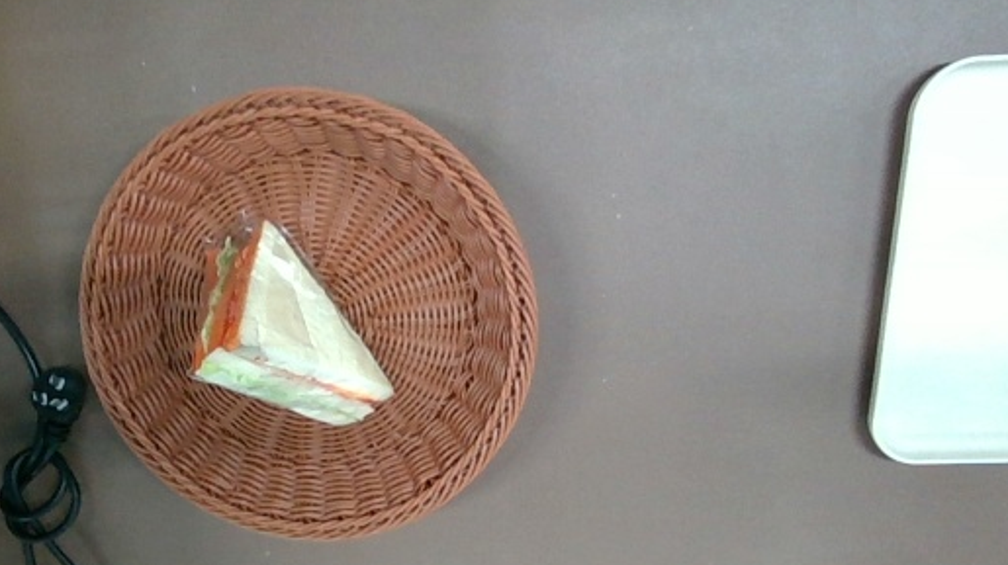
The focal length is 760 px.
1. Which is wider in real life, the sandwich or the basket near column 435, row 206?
basket
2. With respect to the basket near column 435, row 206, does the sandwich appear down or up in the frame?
down
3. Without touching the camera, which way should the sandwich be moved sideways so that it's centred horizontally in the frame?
right
